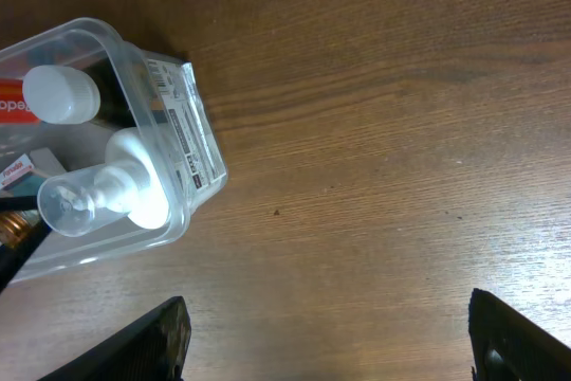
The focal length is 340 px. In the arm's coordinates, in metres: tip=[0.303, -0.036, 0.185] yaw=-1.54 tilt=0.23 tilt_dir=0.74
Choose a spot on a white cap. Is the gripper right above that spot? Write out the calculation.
White cap: at (60, 93)
Where the gripper would land: (352, 172)
Error right in the picture: about -0.146 m
Error up in the picture: about 0.062 m
Picture right, in the arm's axes = (cos(yaw), sin(yaw)) = (cos(-1.54), sin(-1.54)) = (0.031, -1.000)
Picture up, in the arm's axes = (-sin(yaw), cos(yaw)) = (1.000, 0.031)
Move = error right * picture right + error up * picture up = -0.146 * (0.031, -1.000) + 0.062 * (1.000, 0.031) = (0.057, 0.148) m
New position = tip + move = (0.303, -0.036) + (0.057, 0.148) = (0.360, 0.112) m
Distance to move = sqrt(0.057^2 + 0.148^2) = 0.159 m
Lined up (within 0.02 m)? 0.159 >= 0.02, so no
